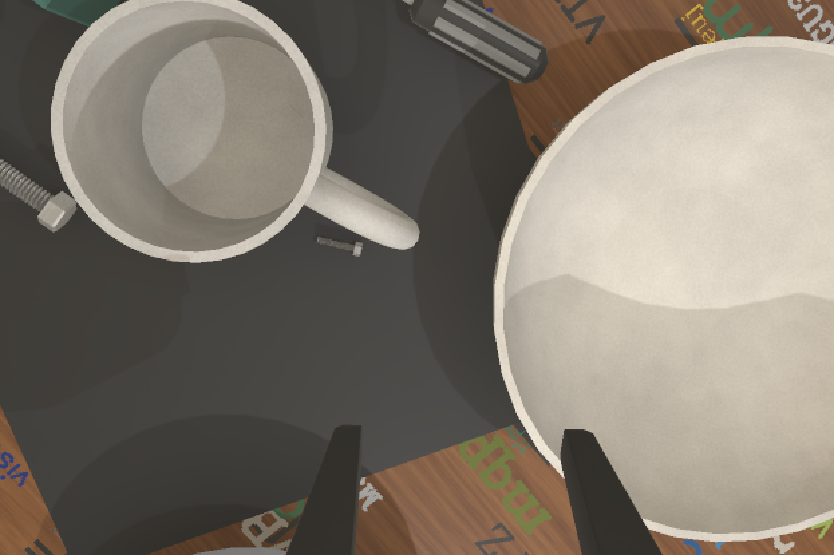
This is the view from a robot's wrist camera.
With respect to the fingers, the bolt at (343, 245) is located on the left.
The along-axis distance from the fingertips to the screwdriver works out to 17.4 centimetres.
The side-to-side move that centers the gripper on the bolt at (3, 173) is 15.1 centimetres to the left.
The forward distance from the fingertips along the tool axis to the bowl at (739, 285) is 15.7 centimetres.
The horizontal offset in the image from the tool tip to the mug is 8.3 centimetres to the left.
The bowl at (739, 285) lies to the gripper's right.
With the gripper as reference, point (611, 324) sits to the right.
